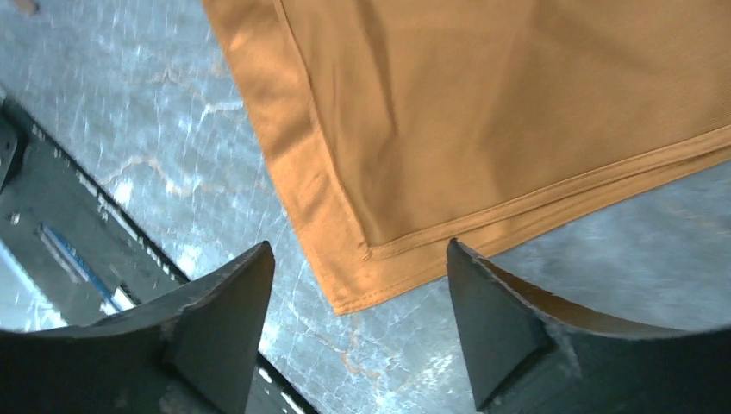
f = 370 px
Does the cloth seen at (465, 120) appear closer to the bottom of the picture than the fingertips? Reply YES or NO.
NO
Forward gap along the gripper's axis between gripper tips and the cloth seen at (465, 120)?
7.3 cm
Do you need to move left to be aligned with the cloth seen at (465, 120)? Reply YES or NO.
NO
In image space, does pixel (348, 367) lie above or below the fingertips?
below
